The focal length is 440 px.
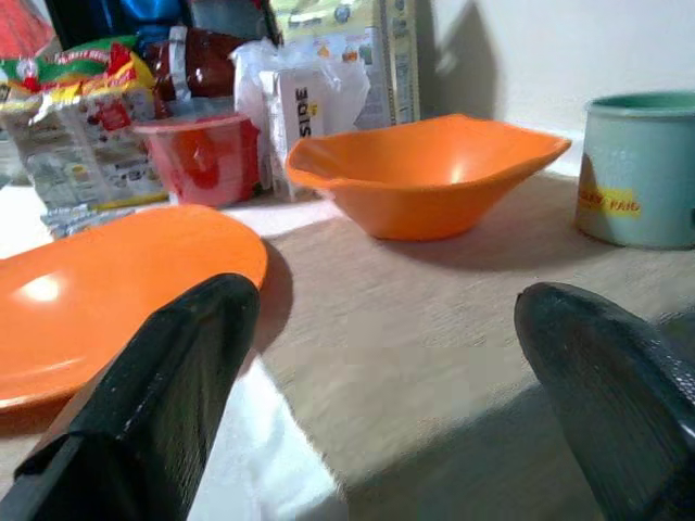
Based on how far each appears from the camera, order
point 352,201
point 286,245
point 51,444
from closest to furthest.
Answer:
point 51,444 < point 352,201 < point 286,245

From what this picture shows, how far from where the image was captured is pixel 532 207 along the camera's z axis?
0.328 m

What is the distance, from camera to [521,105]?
1.442 ft

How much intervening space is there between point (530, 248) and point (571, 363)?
0.680ft

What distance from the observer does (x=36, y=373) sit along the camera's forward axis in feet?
0.620

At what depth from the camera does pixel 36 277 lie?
0.933 ft

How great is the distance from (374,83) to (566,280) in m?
0.299

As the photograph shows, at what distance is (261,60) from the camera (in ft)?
1.240

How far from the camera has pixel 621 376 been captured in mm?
65

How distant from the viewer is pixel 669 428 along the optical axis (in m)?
0.057

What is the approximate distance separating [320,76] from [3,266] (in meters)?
0.282

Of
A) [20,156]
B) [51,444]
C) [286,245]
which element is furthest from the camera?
[20,156]

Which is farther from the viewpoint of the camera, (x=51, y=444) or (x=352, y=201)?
(x=352, y=201)

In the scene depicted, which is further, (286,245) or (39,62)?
(39,62)

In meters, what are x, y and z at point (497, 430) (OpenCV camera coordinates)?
(0.055, 0.063, 0.164)

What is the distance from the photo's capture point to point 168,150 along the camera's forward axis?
1.275ft

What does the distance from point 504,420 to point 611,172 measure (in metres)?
0.164

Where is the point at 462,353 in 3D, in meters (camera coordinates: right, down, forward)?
(0.048, 0.039, 0.190)

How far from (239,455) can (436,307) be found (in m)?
0.116

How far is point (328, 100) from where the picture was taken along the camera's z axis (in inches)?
15.61

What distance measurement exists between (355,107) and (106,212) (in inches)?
10.47

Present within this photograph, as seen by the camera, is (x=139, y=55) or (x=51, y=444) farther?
(x=139, y=55)

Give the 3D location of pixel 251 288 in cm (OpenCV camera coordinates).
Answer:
(-2.2, 0.6, 9.7)
